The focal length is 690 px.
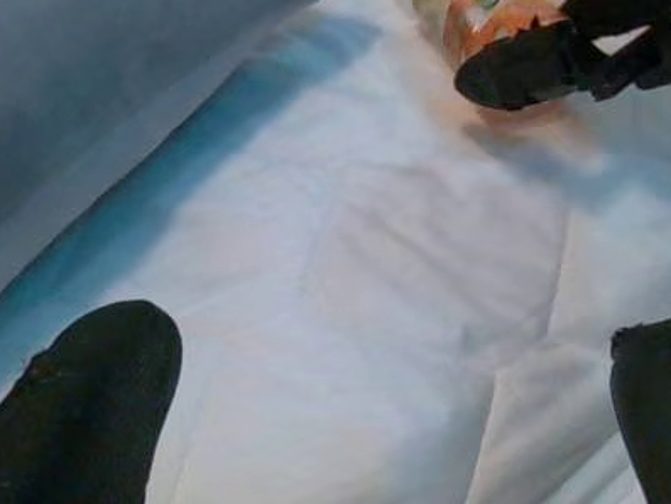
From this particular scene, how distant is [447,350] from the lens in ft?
0.982

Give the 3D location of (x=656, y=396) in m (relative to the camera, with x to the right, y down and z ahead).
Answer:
(0.042, 0.019, 0.088)

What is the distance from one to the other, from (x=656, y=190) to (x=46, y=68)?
0.281 meters

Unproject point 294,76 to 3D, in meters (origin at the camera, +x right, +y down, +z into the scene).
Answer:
(-0.023, -0.097, 0.390)

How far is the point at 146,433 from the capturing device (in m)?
0.086

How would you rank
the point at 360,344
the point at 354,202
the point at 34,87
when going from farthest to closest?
the point at 354,202, the point at 360,344, the point at 34,87

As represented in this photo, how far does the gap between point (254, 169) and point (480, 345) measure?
0.466ft

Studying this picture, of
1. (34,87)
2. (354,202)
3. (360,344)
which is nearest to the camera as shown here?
(34,87)

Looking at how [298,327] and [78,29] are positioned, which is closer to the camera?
[78,29]

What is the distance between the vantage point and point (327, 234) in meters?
0.325

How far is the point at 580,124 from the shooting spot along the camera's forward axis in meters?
0.357

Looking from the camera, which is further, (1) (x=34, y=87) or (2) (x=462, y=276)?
(2) (x=462, y=276)

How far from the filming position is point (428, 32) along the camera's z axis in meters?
0.403

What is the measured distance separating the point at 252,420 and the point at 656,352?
0.210m

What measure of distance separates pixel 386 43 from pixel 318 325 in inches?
7.33

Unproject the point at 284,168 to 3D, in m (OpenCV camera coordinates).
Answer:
(-0.026, -0.042, 0.350)

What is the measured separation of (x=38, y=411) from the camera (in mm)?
68

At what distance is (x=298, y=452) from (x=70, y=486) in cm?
21.6

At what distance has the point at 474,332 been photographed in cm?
30.5

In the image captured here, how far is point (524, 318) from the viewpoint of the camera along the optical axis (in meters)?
0.312

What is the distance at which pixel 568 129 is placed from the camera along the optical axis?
13.99 inches

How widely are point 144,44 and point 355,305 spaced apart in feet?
0.456

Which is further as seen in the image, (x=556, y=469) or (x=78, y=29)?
(x=556, y=469)
